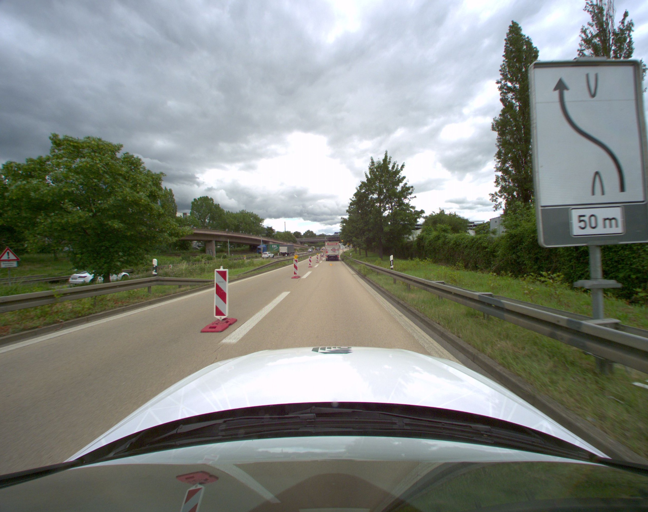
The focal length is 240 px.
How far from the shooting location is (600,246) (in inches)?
303

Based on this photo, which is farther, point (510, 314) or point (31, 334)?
point (31, 334)

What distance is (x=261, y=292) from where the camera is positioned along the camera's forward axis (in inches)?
403

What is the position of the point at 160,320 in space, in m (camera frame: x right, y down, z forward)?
(-4.12, 1.59, 5.94)

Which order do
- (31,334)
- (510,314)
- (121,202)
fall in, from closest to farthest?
(510,314) < (31,334) < (121,202)

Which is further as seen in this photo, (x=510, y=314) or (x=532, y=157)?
(x=510, y=314)

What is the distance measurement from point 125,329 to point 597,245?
45.1 feet

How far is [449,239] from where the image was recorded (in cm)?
1916

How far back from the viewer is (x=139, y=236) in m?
13.6

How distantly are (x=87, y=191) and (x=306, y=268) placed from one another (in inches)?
704

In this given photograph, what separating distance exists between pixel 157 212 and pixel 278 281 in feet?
23.1

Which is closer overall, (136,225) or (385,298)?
(385,298)

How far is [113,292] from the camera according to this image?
23.2 ft

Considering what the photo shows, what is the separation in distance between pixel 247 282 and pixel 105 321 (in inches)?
326

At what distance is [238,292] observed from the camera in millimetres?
10198

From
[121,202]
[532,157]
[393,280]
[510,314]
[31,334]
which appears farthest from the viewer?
[121,202]

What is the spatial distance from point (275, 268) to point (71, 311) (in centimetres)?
1966

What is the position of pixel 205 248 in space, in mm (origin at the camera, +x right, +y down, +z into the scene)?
(-36965, -1813, 73022)

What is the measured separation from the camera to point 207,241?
72.6m

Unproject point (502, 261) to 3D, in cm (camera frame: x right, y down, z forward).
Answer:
(944, 37, 1313)

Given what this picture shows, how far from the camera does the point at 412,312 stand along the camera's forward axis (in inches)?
237

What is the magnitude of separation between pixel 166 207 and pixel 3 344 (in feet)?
38.2

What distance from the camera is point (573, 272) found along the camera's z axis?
871 centimetres
